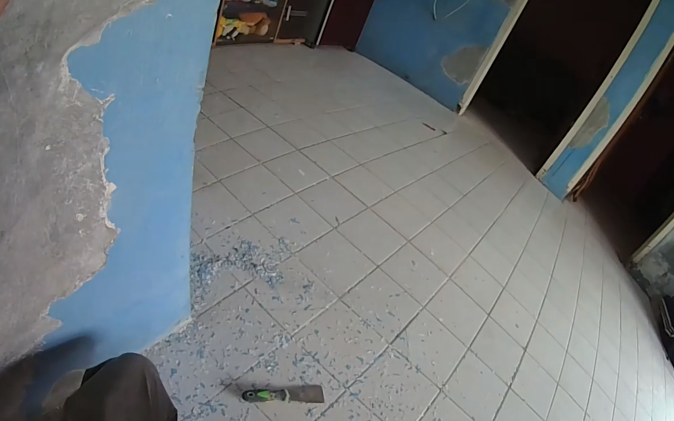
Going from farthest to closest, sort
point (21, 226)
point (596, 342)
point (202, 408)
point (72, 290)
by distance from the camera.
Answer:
1. point (596, 342)
2. point (202, 408)
3. point (72, 290)
4. point (21, 226)

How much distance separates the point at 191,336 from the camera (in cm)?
81.4

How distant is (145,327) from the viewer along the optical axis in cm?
71.2

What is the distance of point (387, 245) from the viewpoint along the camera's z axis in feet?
4.173

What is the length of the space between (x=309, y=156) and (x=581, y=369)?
1.520m

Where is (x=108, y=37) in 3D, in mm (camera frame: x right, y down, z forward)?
(-243, -199, 294)

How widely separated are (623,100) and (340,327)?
8.468 ft

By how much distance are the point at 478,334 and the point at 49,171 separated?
123.9 cm

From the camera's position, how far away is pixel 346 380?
84.0 centimetres

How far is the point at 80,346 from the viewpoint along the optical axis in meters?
0.548

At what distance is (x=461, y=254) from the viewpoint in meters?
1.375

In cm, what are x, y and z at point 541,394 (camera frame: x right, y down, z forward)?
(74.3, 62.7, 98.9)

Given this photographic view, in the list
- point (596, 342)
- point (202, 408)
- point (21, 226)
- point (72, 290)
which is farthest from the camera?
point (596, 342)

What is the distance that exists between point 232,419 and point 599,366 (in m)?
1.592

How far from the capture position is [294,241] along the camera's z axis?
1.146 meters

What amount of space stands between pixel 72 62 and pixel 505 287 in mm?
1534

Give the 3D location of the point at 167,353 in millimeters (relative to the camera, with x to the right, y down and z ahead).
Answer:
(-425, 344, 758)

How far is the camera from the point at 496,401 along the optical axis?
0.914 meters

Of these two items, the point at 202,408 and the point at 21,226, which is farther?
the point at 202,408

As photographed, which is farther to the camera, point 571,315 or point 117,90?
point 571,315

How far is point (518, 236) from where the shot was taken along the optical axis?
170.1cm

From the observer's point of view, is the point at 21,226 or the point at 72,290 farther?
the point at 72,290

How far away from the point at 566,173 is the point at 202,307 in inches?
106.66
